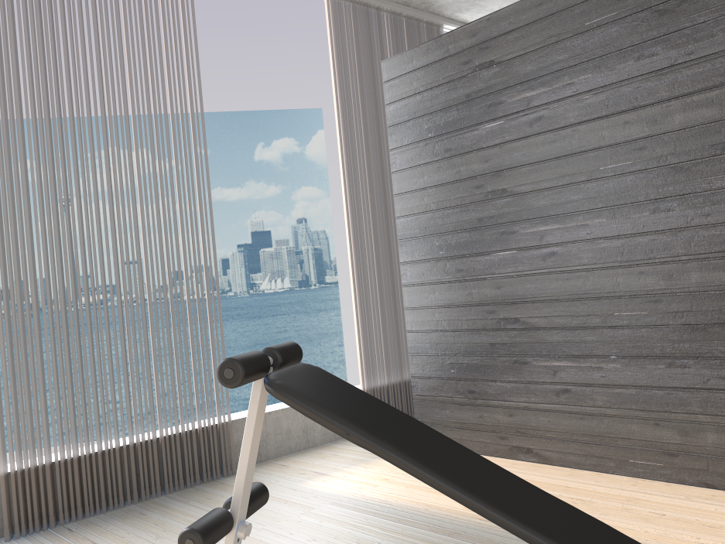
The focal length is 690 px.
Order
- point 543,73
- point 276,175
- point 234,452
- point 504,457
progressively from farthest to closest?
1. point 276,175
2. point 234,452
3. point 504,457
4. point 543,73

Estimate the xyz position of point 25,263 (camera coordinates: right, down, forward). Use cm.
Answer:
(-145, -4, 294)

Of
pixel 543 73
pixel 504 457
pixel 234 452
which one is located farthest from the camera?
pixel 234 452

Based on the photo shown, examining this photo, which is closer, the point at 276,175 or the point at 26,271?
the point at 26,271

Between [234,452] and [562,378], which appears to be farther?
[234,452]

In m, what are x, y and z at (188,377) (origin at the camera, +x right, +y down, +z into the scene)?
(-0.86, 0.52, 3.38)

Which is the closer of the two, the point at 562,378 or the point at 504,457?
the point at 562,378

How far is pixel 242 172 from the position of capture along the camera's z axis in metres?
32.6

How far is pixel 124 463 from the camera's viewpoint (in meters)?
3.21

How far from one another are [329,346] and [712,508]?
102 feet

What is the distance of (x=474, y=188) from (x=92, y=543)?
90.8 inches

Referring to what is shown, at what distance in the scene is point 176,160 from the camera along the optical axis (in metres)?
3.43

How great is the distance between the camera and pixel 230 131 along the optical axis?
32572 millimetres

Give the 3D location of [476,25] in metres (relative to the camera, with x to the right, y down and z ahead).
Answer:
(0.55, -1.20, 3.35)

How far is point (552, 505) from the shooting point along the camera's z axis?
1843mm

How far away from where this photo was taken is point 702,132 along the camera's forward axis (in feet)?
8.58

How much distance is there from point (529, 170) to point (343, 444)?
6.20 feet

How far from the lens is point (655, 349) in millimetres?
2789

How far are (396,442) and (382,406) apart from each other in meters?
0.24

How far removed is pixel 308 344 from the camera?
3299cm

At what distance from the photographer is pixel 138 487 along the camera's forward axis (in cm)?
321

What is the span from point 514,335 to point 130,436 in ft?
6.11

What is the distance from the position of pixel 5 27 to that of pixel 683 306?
10.0ft
